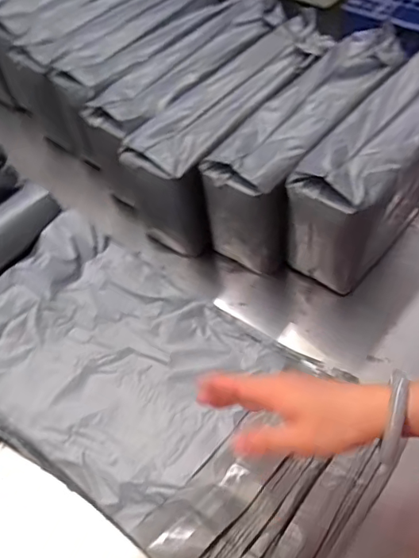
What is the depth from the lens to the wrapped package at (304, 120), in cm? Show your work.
Edge pixels: (386, 25), (242, 266)
Physical span across the line of sight ~ 34.3 cm
Apparent span = sqrt((386 - 242)**2 + (266 - 25)**2) = 281 px
Focal length ~ 530 px
Depth = focal length * physical span / apparent span = 530 * 34.3 / 281 = 64.7 cm
